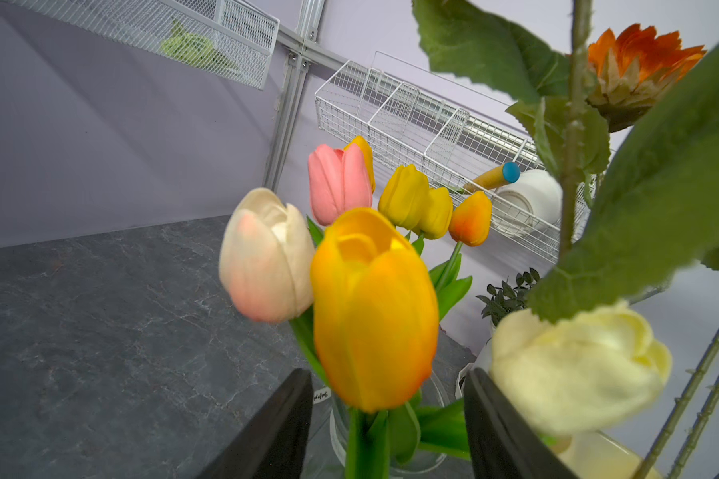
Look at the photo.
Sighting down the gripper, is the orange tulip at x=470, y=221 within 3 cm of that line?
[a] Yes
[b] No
b
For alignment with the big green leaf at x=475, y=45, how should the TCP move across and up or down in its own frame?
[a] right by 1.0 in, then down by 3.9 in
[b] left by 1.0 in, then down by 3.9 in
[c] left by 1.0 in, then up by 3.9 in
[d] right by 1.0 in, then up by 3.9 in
d
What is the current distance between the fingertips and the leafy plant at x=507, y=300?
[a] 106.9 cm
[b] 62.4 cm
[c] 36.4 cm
c
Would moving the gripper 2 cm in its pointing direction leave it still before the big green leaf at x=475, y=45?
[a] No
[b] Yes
b
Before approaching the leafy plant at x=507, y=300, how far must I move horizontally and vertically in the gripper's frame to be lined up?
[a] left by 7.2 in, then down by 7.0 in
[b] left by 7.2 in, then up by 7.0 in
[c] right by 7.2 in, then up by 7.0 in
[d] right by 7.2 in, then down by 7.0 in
d
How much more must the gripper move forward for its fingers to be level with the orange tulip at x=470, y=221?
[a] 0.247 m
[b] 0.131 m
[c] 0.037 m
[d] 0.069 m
b
